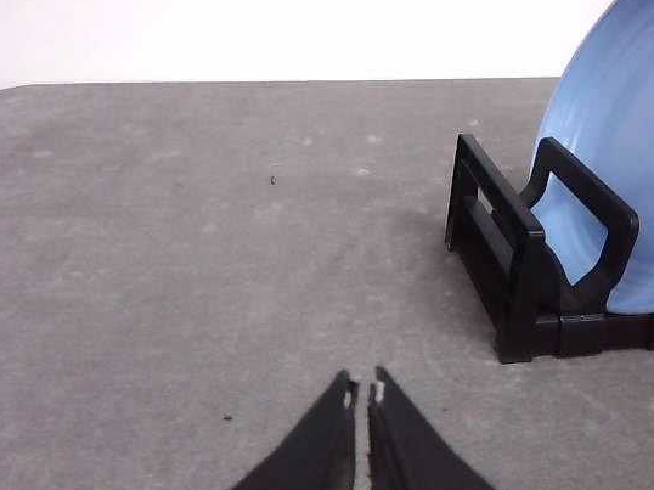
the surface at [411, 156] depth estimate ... 50.4cm
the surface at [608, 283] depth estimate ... 26.5cm
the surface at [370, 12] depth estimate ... 66.1cm
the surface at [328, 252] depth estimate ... 37.4cm
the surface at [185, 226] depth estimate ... 40.7cm
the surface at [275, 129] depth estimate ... 56.4cm
